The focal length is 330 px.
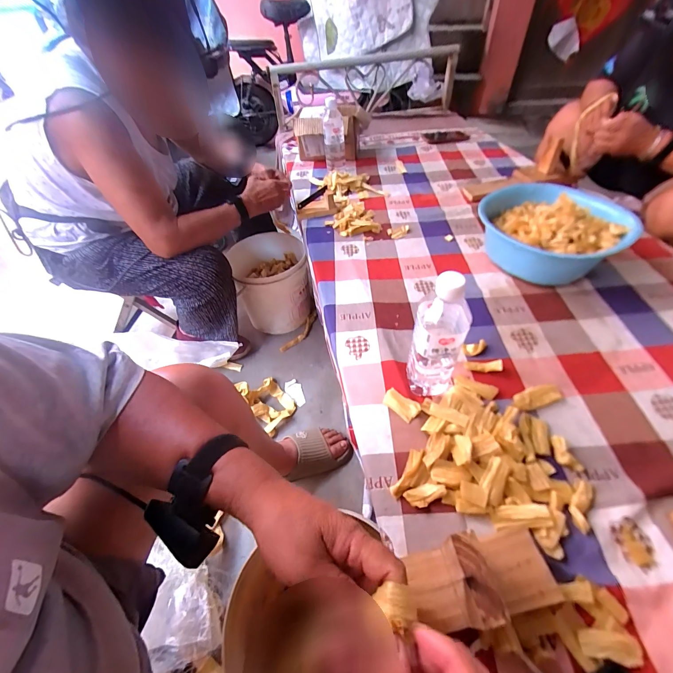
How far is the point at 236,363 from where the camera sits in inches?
41.11

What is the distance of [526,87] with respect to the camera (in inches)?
72.73

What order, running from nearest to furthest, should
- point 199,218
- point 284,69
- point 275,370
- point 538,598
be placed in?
1. point 538,598
2. point 199,218
3. point 275,370
4. point 284,69

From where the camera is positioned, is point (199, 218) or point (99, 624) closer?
point (99, 624)

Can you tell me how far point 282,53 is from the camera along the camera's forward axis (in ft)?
6.745

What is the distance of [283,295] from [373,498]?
2.316 feet

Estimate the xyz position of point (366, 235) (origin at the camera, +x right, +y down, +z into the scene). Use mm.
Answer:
(75, -253, 813)

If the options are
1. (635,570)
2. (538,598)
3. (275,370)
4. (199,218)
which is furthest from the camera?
(275,370)

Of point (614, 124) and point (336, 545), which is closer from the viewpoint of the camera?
point (336, 545)

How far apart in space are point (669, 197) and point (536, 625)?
0.959 meters

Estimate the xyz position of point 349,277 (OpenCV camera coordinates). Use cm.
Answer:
(2.8, -13.0, 71.3)

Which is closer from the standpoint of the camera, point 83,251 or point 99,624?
point 99,624

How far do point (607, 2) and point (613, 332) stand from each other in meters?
2.109

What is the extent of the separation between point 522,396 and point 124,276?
0.872m

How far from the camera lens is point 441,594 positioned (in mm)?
326

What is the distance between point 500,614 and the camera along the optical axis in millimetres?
263

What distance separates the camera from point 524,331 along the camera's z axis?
575 mm

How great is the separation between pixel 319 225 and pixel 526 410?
2.121ft

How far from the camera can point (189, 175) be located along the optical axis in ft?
3.370

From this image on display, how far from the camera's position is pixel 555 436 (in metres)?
0.439

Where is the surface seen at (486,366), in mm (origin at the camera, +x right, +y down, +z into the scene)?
(243, 49, 527)

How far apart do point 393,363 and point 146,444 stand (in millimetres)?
368

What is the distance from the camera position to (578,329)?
568 mm
